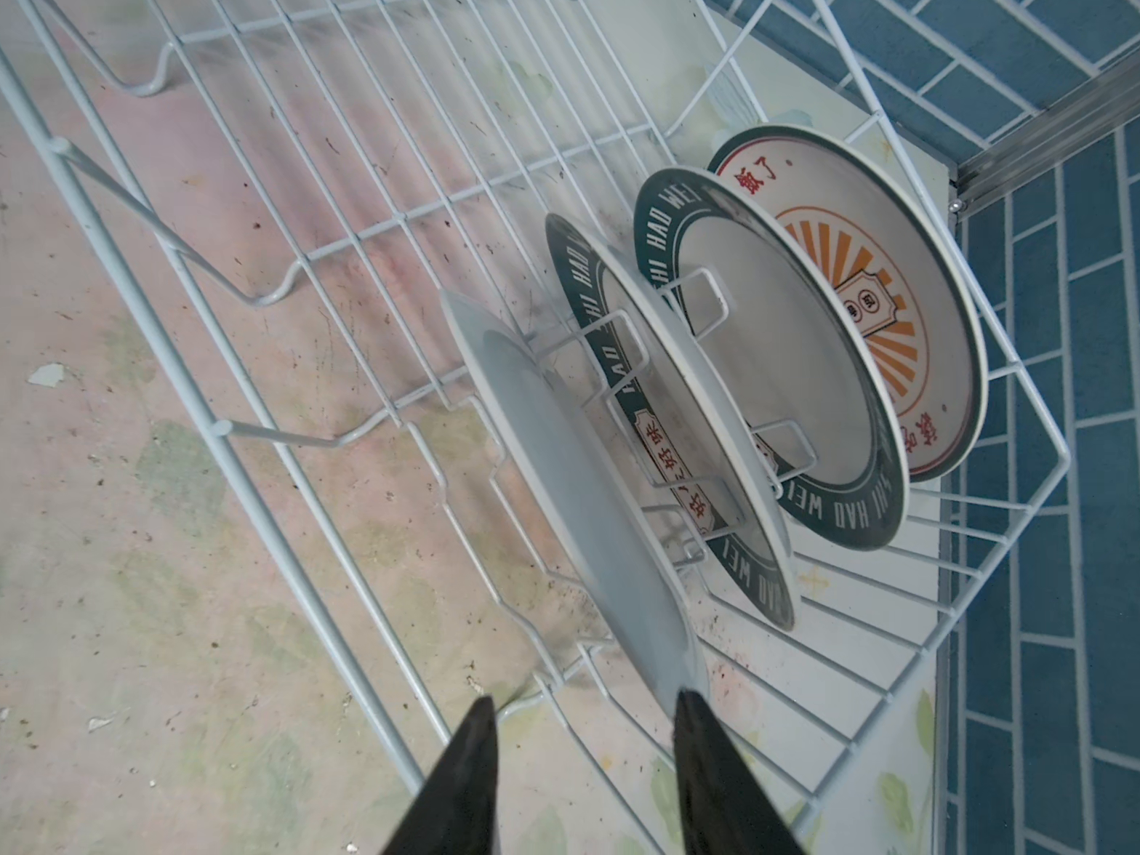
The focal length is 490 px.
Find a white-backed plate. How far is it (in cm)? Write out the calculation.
Position in the image: (867, 235)
Edges: (775, 124), (976, 434)
Span in the image = √((976 − 775)² + (434 − 124)²) = 369 px
Real span ≈ 13.6 cm
Depth = focal length × real span ÷ span in the image = 490 × 13.6 ÷ 369 = 18.1 cm
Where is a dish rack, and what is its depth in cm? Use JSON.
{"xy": [566, 89], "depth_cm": 32.9}
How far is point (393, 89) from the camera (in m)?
0.287
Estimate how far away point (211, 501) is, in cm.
22.4
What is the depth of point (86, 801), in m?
0.194
